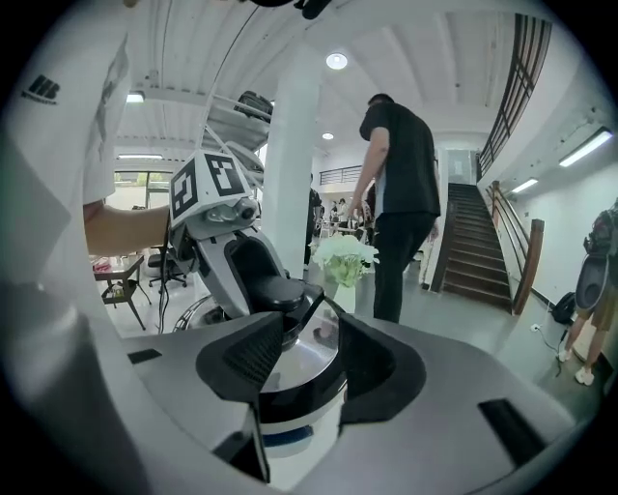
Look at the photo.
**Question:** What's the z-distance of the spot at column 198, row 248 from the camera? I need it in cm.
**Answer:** about 13.2 centimeters

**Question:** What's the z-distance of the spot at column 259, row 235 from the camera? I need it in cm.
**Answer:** about 20.9 centimeters

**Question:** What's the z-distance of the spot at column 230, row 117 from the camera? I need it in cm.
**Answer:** about 79.7 centimeters

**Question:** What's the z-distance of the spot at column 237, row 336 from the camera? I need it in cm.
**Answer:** about 6.2 centimeters

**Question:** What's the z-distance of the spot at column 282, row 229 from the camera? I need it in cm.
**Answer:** about 93.0 centimeters

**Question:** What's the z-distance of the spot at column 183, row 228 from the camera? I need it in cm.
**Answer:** about 12.1 centimeters

